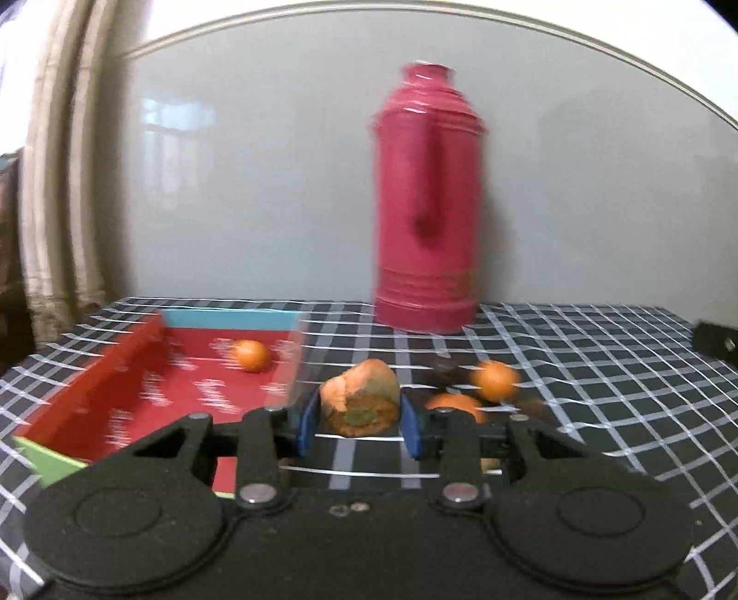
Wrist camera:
The distance from the camera to the tall red thermos at <427, 212> is 36 cm.
Between the red box at <139, 369> and the surface at <429, 251>, the object deeper in the scene is the surface at <429, 251>.
The depth of the surface at <543, 279> is 55 cm.
From the camera, the surface at <186, 115> is more distant than the surface at <449, 137> by 14 cm.
In this image, the surface at <214, 169> is behind the surface at <393, 40> by roughly 9 cm.
The distance separating the red box at <139, 369> and the surface at <429, 251> is roughly 35 cm.
The distance from the camera to the surface at <225, 250> comes out to 57 cm.
